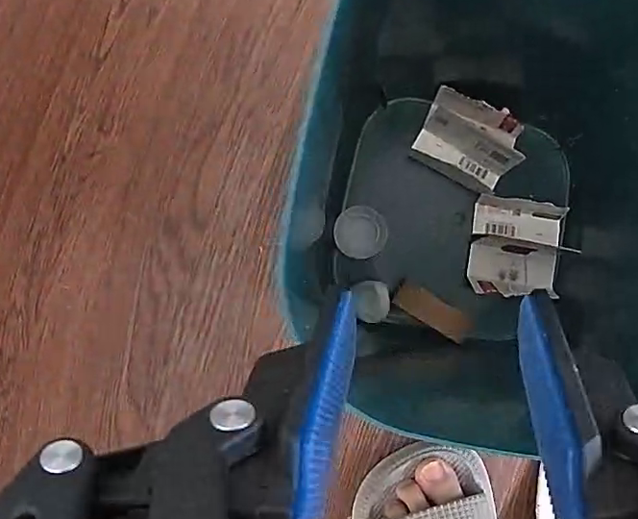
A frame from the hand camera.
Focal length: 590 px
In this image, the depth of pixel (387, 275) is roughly 0.452 meters.
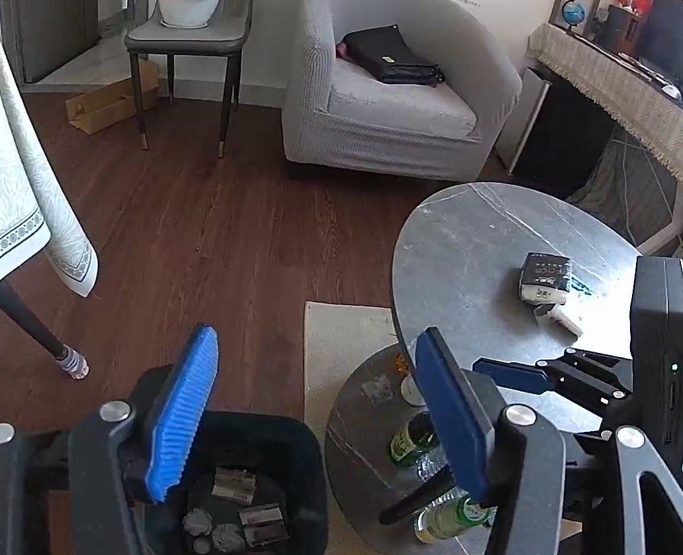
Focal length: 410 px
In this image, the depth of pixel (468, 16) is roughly 1.220 meters.
